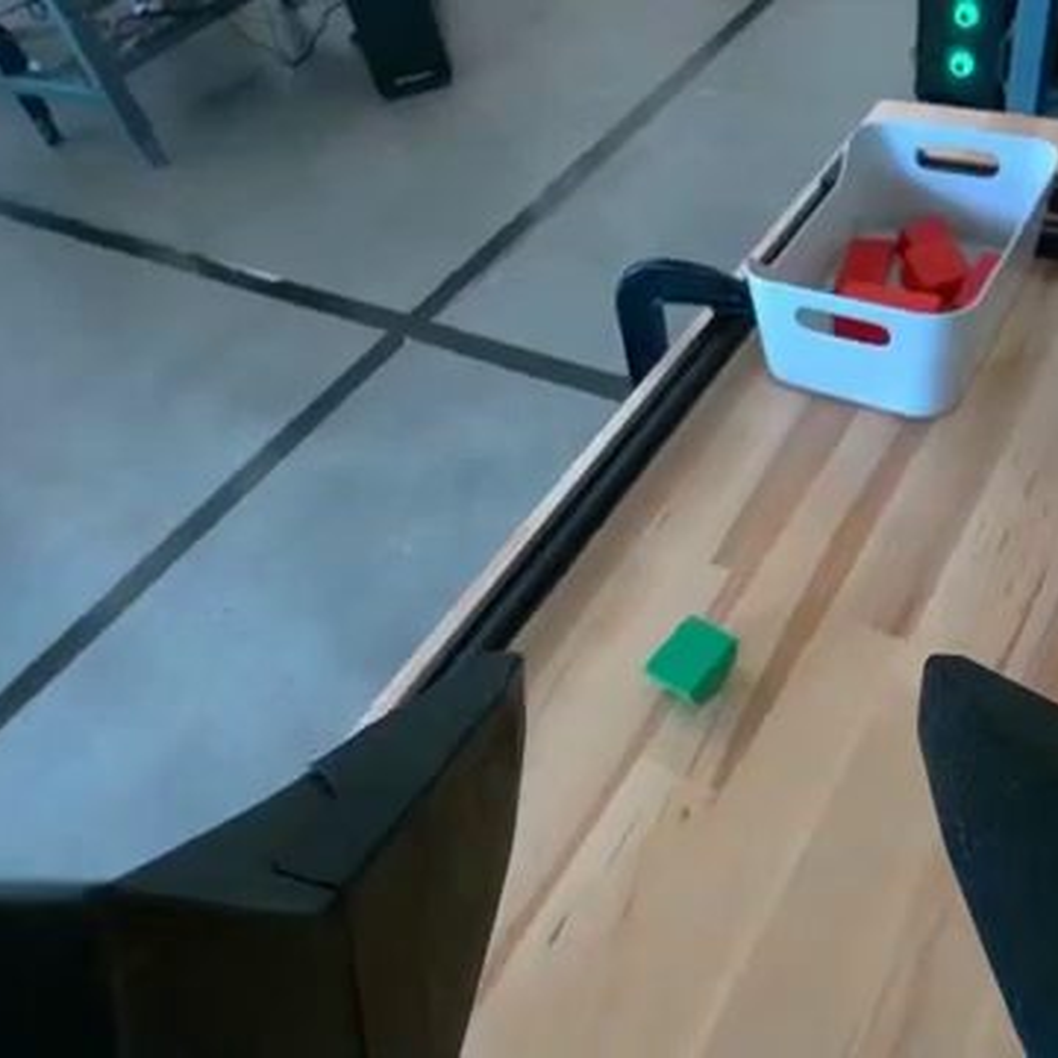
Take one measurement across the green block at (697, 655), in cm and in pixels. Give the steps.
Real size ≈ 3.8 cm
Endpoints: (674, 689), (717, 626)
Size in pixels = √((717 - 674)² + (689 - 626)²) = 76 px
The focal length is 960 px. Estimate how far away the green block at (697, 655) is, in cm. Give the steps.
Depth = focal length × real size / size in pixels = 960 × 3.8 / 76 = 48.0 cm
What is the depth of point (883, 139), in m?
0.65
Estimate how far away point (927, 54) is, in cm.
254.7
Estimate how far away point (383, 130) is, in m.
3.04
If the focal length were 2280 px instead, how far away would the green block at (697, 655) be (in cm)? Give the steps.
Depth = focal length × real size / size in pixels = 2280 × 3.8 / 76 = 114.0 cm
